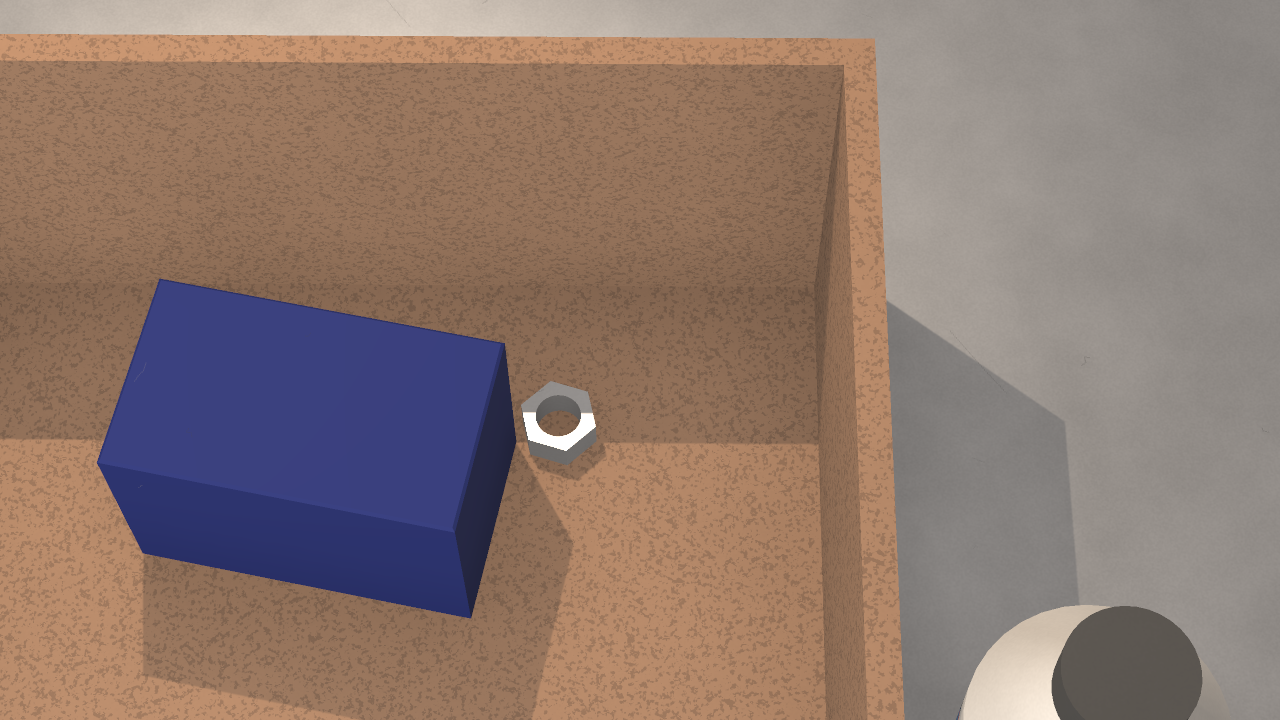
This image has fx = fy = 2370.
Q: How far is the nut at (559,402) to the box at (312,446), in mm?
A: The estimated distance from the box at (312,446) to the nut at (559,402) is 93 mm.
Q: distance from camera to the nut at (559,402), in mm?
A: Seen from the camera, the nut at (559,402) lies at a depth of 674 mm.
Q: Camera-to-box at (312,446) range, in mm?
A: The range from the camera to the box at (312,446) is 605 mm.
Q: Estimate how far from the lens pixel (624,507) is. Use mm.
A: Along the camera's viewing axis, pixel (624,507) is 666 mm out.
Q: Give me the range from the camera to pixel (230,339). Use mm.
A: Pixel (230,339) appears at a camera distance of 618 mm.
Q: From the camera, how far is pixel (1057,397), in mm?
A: Pixel (1057,397) lies at roughly 684 mm from the camera.
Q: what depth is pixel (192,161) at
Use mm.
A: The camera is separated from pixel (192,161) by 636 mm.
